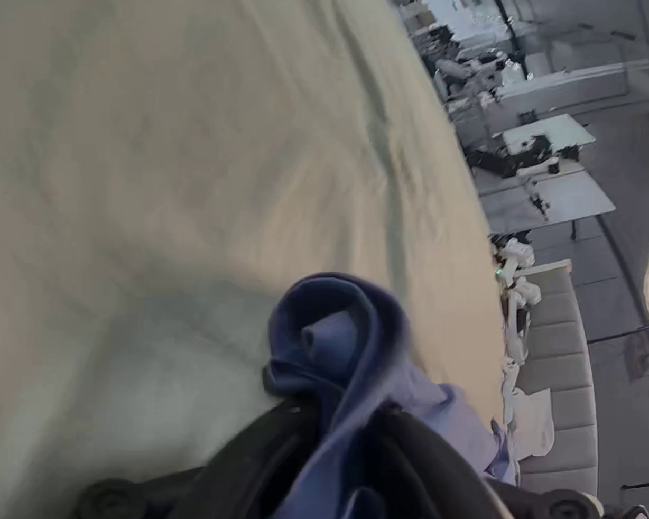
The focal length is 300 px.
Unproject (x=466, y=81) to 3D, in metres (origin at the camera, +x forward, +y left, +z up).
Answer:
(3.354, -1.910, 2.490)

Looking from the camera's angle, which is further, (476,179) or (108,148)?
(476,179)

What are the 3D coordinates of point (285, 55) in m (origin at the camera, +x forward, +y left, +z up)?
(0.149, 0.025, 0.120)

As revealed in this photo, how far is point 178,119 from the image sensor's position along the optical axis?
9.0 centimetres

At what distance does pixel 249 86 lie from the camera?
0.121 m

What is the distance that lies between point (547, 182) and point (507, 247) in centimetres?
277.6

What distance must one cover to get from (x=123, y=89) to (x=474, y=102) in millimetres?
4758

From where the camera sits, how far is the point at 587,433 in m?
0.679

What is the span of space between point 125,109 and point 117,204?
0.032 m

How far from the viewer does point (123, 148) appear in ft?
0.239

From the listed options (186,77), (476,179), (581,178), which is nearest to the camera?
(186,77)

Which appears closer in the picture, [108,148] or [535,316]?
[108,148]

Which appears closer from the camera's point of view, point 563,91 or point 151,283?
point 151,283

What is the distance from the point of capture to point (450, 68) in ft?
10.303

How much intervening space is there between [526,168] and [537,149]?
25.0 centimetres

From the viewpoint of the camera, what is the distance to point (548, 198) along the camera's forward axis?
2.653 m

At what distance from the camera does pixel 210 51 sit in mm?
103

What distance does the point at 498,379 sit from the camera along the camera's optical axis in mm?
666

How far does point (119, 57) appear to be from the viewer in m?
0.069

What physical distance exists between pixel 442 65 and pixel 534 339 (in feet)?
11.823

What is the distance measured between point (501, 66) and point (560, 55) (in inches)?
157.56

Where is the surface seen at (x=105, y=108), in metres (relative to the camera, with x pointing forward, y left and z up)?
(0.066, 0.066, 0.045)

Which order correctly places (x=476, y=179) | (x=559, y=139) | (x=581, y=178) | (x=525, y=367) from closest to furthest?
1. (x=525, y=367)
2. (x=581, y=178)
3. (x=559, y=139)
4. (x=476, y=179)
